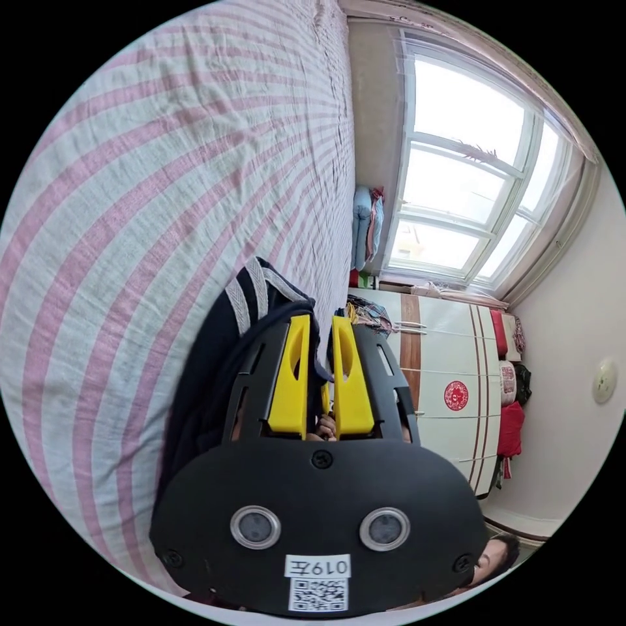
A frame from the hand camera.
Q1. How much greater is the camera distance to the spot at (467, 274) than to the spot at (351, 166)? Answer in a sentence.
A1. The spot at (467, 274) sits deeper in the scene than the spot at (351, 166), by 1.50 metres.

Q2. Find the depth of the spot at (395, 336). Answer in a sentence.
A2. Relative to the camera, the spot at (395, 336) sits at a depth of 2.30 metres.

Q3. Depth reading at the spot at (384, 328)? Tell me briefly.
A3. The depth of the spot at (384, 328) is 2.20 metres.

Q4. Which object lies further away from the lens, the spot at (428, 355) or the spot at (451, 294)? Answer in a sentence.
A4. Seen from the camera, of the spot at (428, 355) and the spot at (451, 294) the further one is the spot at (451, 294).

